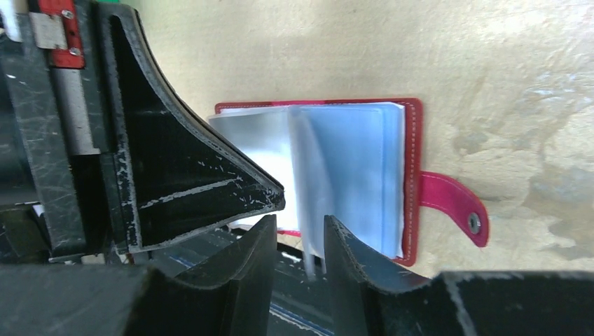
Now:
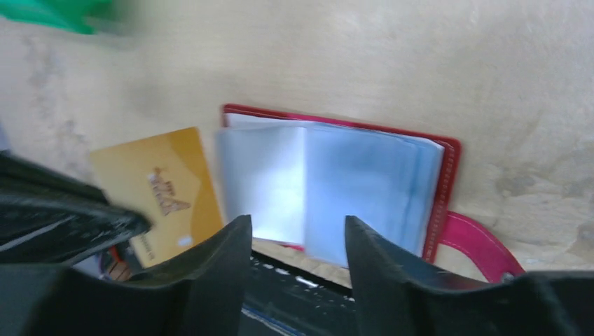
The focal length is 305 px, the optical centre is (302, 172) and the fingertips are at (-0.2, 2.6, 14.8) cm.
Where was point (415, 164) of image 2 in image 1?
[383, 131]
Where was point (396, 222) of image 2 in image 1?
[376, 191]
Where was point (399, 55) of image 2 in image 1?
[362, 28]
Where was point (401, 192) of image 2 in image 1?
[376, 160]
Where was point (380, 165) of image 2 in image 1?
[353, 136]
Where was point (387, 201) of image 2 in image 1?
[366, 172]
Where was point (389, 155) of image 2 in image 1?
[360, 127]
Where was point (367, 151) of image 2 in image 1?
[340, 124]
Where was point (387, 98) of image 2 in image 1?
[354, 71]
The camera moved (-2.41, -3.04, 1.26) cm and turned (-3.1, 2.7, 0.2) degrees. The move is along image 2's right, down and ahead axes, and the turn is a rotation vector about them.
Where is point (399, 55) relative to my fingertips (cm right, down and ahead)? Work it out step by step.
Match in image 1: (362, 28)
Lens distortion: small
With the camera's turn undone = (362, 28) rotated by (3.1, -2.7, -0.2) degrees = (348, 8)
Disparity in x = 348 - 399 = -51 px
Pixels from centre = 348 - 302 = 46 px
Depth = (focal length × move right - pixels from centre × move ahead) / disparity = (305 × (-2.41) - 46 × 1.26) / (-51) = (-735.05 - 57.96) / (-51) = -793.01 / (-51) = 15.5 cm
Right of the camera = (x - centre x) × depth / focal length = (399 - 302) × 15.5 / 305 = 4.9 cm
Down from the camera = (y - centre y) × depth / focal length = (55 - 172) × 15.5 / 305 = -5.9 cm
Offset = (right, down, depth) - fingertips = (4.9, -5.9, 15.5) - (-0.2, 2.6, 14.8) = (5.1, -8.5, 0.7) cm
Would closing now pinch that exact spot? no
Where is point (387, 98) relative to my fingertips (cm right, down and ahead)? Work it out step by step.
Match in image 1: (354, 71)
Lens distortion: small
With the camera's turn undone = (354, 71) rotated by (3.1, -2.7, -0.2) degrees = (340, 53)
Disparity in x = 340 - 387 = -47 px
Pixels from centre = 340 - 302 = 38 px
Depth = (focal length × move right - pixels from centre × move ahead) / disparity = (305 × (-2.41) - 38 × 1.26) / (-47) = (-735.05 - 47.88) / (-47) = -782.93 / (-47) = 16.7 cm
Right of the camera = (x - centre x) × depth / focal length = (387 - 302) × 16.7 / 305 = 4.7 cm
Down from the camera = (y - centre y) × depth / focal length = (98 - 172) × 16.7 / 305 = -4.1 cm
Offset = (right, down, depth) - fingertips = (4.7, -4.1, 16.7) - (-0.2, 2.6, 14.8) = (4.9, -6.7, 1.9) cm
Would closing now pinch that exact spot? no
